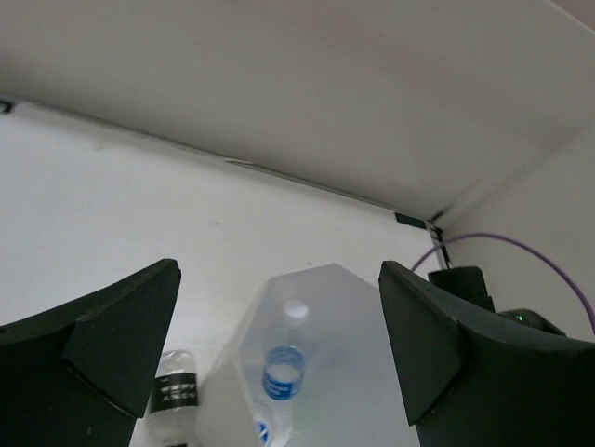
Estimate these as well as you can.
**Identify whichever of the bin located at (343, 306) and the point at (195, 223) lies farther from the camera.**
point at (195, 223)

**How much larger is the depth of the point at (496, 308) than that of the point at (49, 292)? Measure in mm. Roughly is fine. Just the number.**
376

**So how far away from us is the point at (583, 318) in this picture? Measure in mm. Roughly is fine. Just the number.**
722

